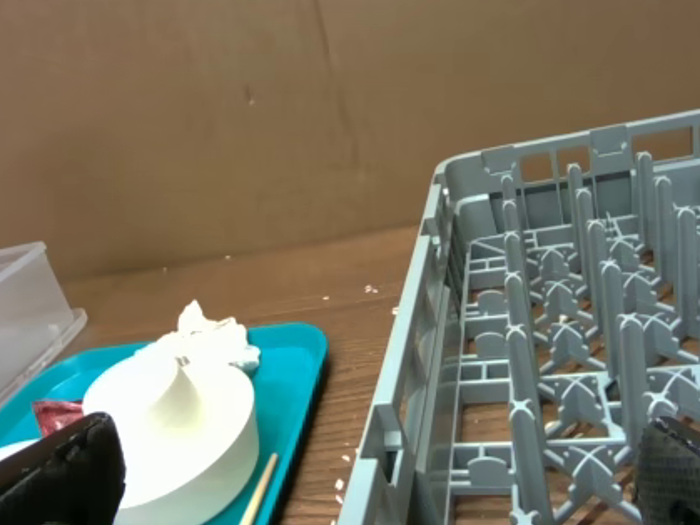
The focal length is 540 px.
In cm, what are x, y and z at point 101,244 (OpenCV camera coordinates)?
(-34.3, -2.5, 76.6)

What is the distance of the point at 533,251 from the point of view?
47.7 cm

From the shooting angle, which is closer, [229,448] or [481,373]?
[229,448]

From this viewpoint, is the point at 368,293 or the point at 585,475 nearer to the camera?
the point at 585,475

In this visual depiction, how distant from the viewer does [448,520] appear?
0.896 ft

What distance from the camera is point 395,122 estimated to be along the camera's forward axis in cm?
59.2

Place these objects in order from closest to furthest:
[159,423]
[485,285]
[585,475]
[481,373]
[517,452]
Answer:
1. [517,452]
2. [585,475]
3. [159,423]
4. [481,373]
5. [485,285]

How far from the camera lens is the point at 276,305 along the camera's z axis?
1.862 ft

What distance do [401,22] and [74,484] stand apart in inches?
21.19

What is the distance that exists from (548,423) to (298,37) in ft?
1.476

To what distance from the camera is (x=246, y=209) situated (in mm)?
687

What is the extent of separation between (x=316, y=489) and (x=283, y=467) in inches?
0.96

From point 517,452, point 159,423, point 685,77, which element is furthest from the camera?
point 685,77

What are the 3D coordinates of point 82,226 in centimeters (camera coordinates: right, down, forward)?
(-36.5, -5.0, 75.7)

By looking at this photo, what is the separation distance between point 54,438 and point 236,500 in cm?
28.1

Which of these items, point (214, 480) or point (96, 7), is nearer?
point (214, 480)

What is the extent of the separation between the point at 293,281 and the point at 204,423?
285 millimetres

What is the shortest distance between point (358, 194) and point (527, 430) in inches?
17.99

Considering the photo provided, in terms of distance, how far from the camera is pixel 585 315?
1.253 ft

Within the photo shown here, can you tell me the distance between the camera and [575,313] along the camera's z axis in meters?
0.385

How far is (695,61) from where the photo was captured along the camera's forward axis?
1.633ft

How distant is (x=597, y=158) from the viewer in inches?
18.17

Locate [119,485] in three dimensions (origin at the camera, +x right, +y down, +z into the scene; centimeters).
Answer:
(-4.1, 3.9, 9.9)
